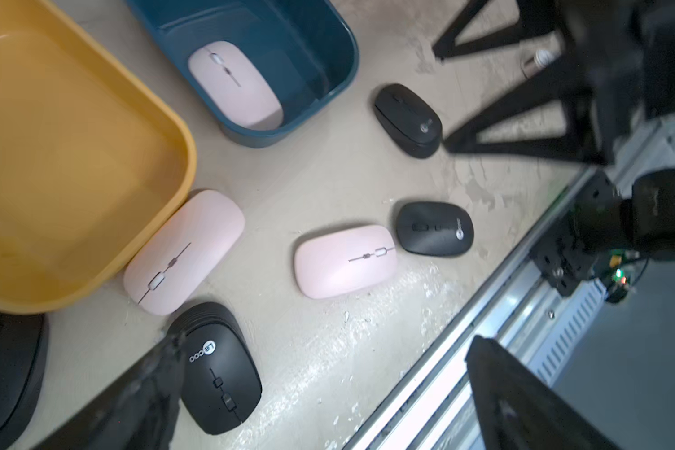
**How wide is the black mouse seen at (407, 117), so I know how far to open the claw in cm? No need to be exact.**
about 6cm

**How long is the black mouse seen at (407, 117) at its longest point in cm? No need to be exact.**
about 9cm

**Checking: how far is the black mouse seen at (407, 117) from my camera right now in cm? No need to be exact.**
about 35cm

